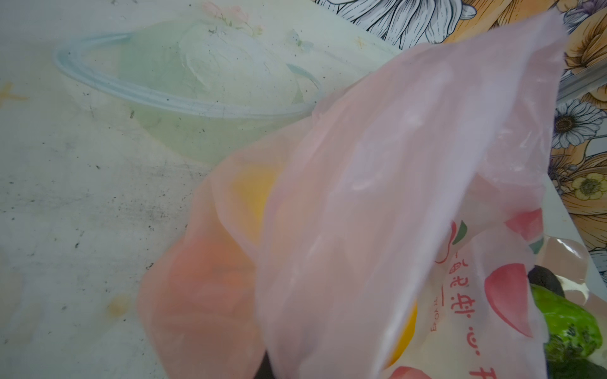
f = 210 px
How far is the spot at pixel (154, 332) from me, looking through this camera? about 138 millimetres
How far is the spot at pixel (132, 68) from me, looking through this camera? about 202 millimetres
How far is the spot at pixel (200, 196) from me, looking through this camera? about 179 millimetres
How far is the spot at pixel (329, 77) from me, looking through this camera? about 321 millimetres
How far is the spot at pixel (121, 123) from me, looking through this camera? about 179 millimetres
How far is the spot at pixel (240, 96) from me, looking through this camera? about 240 millimetres
How far is the spot at pixel (200, 196) away from the spot at pixel (154, 332)? about 90 millimetres
Can you tell how far the spot at pixel (524, 13) is from the camera? about 427 millimetres
